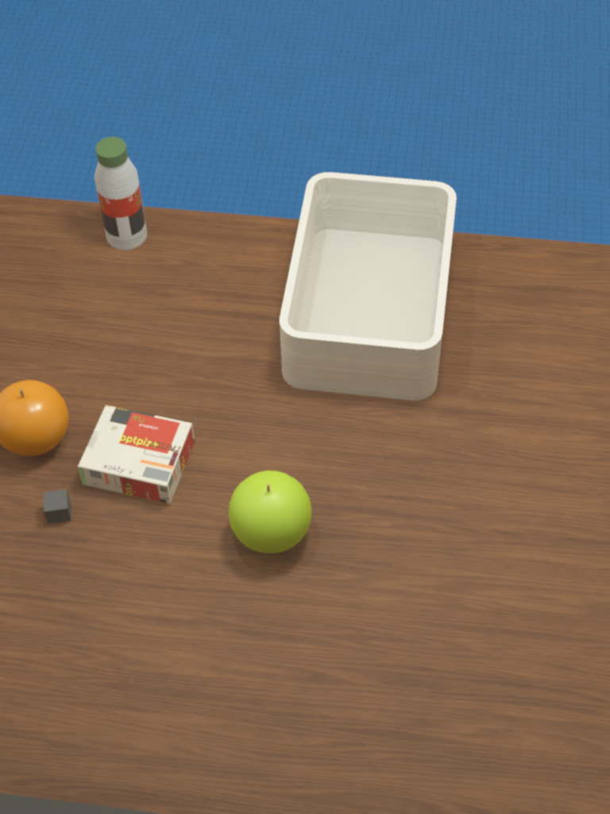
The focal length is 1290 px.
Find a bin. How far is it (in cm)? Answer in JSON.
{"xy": [368, 286], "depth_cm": 130.7}
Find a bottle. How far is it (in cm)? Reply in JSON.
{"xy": [119, 195], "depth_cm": 128.6}
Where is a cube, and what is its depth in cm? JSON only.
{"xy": [57, 506], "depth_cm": 113.4}
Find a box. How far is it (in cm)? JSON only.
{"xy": [137, 454], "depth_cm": 115.5}
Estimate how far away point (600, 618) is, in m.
1.083
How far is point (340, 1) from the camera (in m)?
3.085
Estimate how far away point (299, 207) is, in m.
2.671
